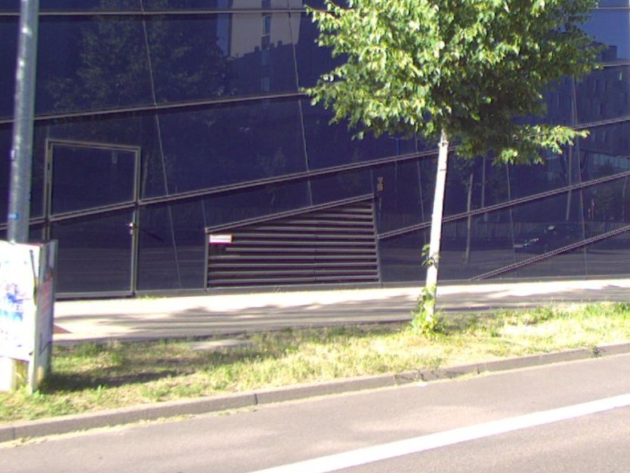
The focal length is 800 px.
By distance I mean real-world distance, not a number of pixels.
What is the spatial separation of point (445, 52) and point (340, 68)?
8.49 ft

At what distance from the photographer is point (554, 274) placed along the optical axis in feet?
60.2

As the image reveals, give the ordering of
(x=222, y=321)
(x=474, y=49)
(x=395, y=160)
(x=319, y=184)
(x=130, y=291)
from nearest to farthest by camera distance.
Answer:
(x=474, y=49) → (x=222, y=321) → (x=130, y=291) → (x=319, y=184) → (x=395, y=160)

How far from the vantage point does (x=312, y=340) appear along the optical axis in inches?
362

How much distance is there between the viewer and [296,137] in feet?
44.8

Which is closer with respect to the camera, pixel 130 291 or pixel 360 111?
pixel 360 111

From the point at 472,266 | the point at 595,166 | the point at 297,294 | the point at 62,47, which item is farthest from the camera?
the point at 595,166

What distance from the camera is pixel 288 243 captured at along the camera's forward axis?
16.1 metres

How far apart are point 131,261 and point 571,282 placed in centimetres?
1008

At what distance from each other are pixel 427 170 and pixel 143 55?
622 cm

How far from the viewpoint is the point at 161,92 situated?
12.2 meters

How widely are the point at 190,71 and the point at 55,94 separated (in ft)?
7.06

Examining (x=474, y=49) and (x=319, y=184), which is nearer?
(x=474, y=49)

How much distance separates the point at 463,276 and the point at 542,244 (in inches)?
104

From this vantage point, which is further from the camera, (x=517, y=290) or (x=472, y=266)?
(x=472, y=266)

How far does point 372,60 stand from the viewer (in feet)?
31.2

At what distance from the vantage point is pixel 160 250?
12.3 metres

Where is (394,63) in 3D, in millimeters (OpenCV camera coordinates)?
(860, -1779, 8469)

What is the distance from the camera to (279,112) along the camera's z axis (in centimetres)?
1346

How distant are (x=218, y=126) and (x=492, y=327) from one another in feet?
17.6

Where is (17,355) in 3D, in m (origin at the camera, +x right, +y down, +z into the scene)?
(-2.44, 0.94, 6.71)

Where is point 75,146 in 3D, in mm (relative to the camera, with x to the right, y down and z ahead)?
(-3348, -1220, 11392)

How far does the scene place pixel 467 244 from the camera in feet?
53.8
